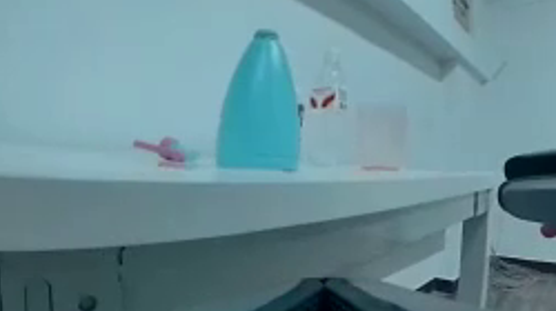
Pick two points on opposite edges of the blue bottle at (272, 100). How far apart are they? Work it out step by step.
Real span ≈ 7.1 cm
Edges: (226, 97), (299, 102)
Span in pixels = √((299 − 226)² + (102 − 97)²) = 73 px
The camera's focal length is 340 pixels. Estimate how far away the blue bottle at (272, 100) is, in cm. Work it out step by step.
Distance from the camera = focal length × real span ÷ span in pixels = 340 × 7.1 ÷ 73 = 33.1 cm
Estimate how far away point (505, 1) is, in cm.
251.8
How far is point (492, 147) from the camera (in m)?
2.416
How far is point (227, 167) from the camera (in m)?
0.295
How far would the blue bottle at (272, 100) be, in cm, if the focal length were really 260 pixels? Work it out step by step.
Distance from the camera = focal length × real span ÷ span in pixels = 260 × 7.1 ÷ 73 = 25.3 cm
